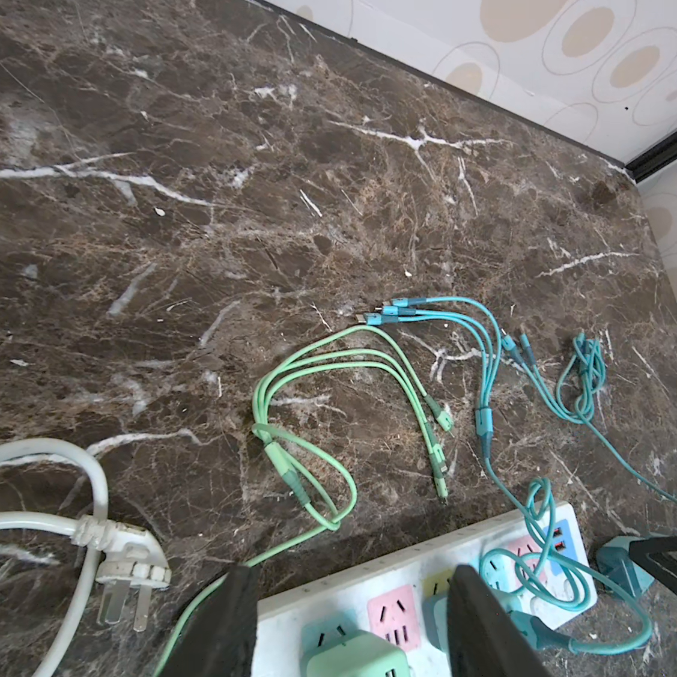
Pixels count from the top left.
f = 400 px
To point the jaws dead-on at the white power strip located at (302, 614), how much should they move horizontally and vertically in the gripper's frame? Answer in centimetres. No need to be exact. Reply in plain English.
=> Move the gripper 3 centimeters to the left and 13 centimeters down.
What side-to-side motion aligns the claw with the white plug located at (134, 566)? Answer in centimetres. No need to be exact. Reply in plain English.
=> Should be 10 centimeters to the left.
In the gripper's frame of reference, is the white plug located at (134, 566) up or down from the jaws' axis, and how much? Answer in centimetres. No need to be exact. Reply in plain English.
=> In the gripper frame, the vertical correction needed to align with the white plug located at (134, 566) is 8 centimeters down.
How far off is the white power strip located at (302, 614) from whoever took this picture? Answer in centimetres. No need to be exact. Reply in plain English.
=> It's roughly 22 centimeters from the lens.
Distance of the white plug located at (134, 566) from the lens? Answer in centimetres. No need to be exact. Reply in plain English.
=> Roughly 19 centimeters from the viewpoint.
